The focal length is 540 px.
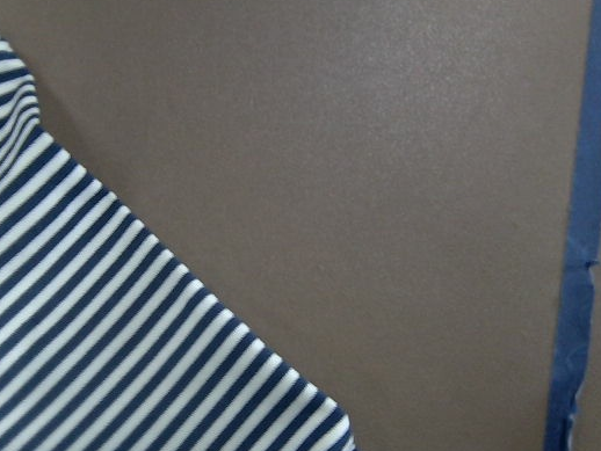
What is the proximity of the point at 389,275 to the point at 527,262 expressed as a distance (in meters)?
0.04

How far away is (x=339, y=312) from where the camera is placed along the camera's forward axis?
15.9 centimetres

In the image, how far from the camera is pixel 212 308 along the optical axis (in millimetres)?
155

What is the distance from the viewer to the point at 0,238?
150mm

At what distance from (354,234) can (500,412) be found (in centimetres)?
6.6

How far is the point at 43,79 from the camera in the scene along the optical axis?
0.17m

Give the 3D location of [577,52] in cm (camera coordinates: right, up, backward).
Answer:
(8.7, 5.4, -17.2)

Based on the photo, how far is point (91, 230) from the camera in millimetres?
155

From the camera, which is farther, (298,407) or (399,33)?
(399,33)

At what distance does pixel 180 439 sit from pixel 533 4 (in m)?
0.17

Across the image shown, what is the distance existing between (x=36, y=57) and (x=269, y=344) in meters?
0.12

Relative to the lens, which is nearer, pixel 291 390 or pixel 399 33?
pixel 291 390

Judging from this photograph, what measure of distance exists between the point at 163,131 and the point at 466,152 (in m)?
0.09

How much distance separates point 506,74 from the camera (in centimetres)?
17.1

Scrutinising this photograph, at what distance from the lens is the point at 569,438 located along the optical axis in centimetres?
15.6

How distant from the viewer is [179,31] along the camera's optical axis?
169 millimetres

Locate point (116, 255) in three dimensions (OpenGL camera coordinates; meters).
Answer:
(-0.054, -0.009, -0.155)

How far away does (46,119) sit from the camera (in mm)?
164

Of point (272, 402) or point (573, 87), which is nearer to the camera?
point (272, 402)

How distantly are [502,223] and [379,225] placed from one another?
3.7 cm

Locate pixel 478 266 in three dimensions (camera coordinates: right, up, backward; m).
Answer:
(0.053, -0.012, -0.162)
